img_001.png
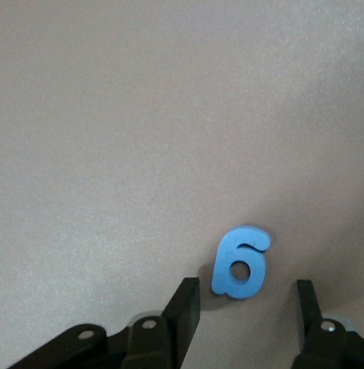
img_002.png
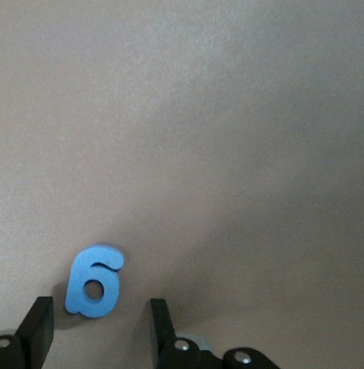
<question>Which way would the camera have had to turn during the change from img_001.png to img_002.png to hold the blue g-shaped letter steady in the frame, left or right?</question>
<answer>Left</answer>
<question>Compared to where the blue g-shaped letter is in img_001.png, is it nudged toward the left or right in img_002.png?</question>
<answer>Left</answer>
